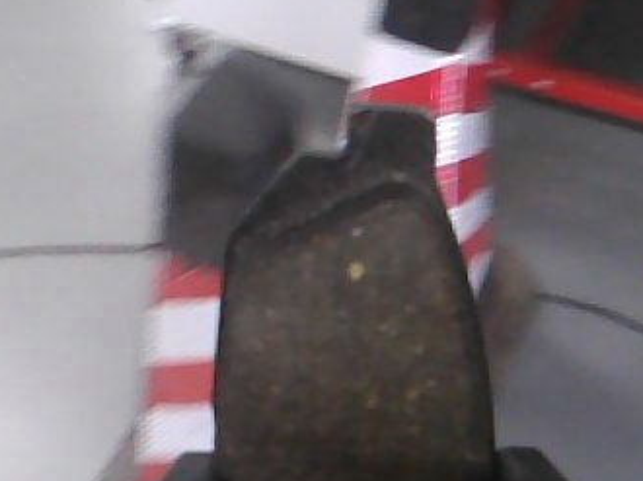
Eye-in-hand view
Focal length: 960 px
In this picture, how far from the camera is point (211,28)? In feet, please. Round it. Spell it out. six feet
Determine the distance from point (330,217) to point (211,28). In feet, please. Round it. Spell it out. five feet
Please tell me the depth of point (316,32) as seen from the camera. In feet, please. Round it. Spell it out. five feet
